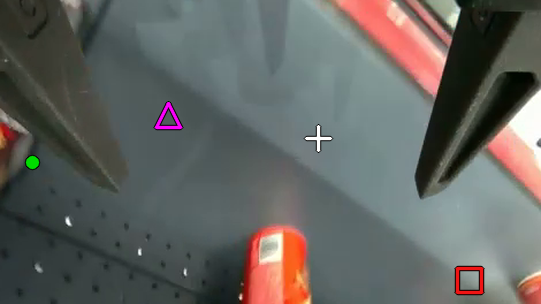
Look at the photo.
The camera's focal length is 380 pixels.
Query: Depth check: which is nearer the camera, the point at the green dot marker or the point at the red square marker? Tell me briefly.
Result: The point at the green dot marker is closer.
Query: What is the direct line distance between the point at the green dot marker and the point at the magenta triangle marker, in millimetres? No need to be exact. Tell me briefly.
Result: About 147 mm, straight-line.
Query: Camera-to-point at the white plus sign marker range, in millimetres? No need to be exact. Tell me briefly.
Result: Maybe 352 mm.
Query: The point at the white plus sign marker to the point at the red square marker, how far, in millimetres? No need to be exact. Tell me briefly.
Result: Estimated: 294 mm.
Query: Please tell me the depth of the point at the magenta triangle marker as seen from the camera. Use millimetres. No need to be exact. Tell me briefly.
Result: 345 mm, roughly.
